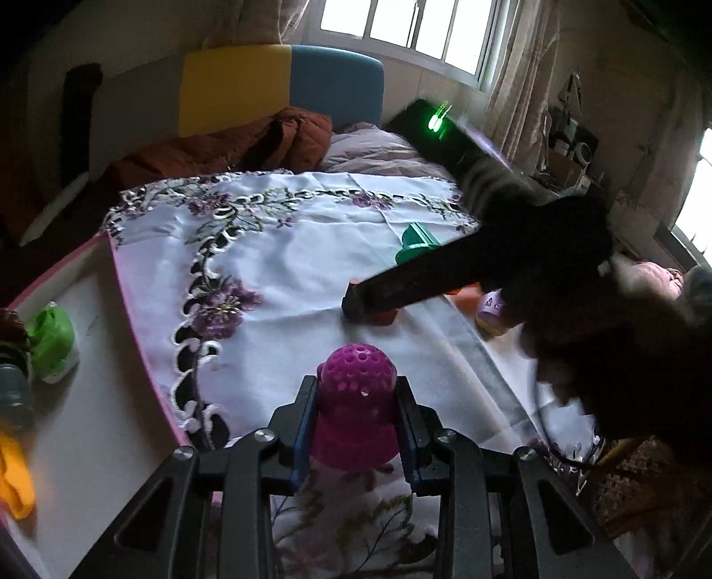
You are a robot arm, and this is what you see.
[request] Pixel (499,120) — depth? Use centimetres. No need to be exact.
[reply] Maybe 116cm.
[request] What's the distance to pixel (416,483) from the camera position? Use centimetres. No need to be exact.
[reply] That's 6cm.
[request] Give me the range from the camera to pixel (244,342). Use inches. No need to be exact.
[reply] Around 7in.
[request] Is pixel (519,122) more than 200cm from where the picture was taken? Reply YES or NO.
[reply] NO.
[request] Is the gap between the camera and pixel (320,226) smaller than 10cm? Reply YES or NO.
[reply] NO.
